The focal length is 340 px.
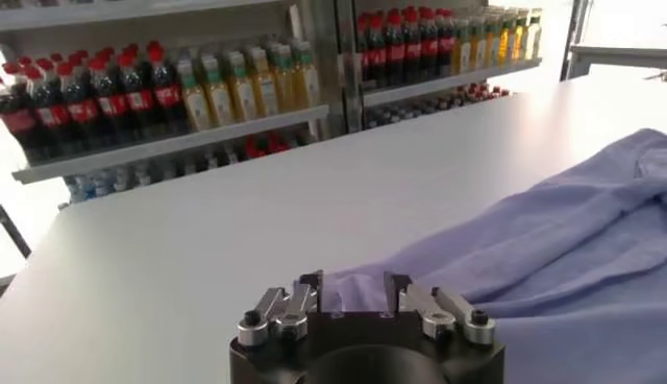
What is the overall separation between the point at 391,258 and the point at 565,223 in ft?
0.566

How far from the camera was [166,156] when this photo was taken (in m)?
1.190

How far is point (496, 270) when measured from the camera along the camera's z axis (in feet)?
0.953

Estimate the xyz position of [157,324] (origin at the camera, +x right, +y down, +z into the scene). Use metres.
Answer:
(-0.153, 0.110, 0.297)

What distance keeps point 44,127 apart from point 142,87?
0.264 m

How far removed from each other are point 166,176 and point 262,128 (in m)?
0.377

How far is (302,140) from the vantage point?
131.8 cm

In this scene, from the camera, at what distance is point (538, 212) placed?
0.353 m

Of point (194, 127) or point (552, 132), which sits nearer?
point (552, 132)

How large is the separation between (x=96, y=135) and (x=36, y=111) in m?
0.133

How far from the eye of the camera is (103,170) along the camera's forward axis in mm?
1190

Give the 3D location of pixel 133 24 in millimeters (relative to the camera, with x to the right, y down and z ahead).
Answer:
(-663, -573, 1130)

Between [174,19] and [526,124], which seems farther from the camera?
[174,19]

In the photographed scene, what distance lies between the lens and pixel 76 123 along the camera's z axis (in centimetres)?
91.0

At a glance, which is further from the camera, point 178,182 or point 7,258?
point 7,258

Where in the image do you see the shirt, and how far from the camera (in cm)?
(563, 240), 31.0 cm

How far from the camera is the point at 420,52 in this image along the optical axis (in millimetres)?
1210

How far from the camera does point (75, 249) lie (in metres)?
0.411
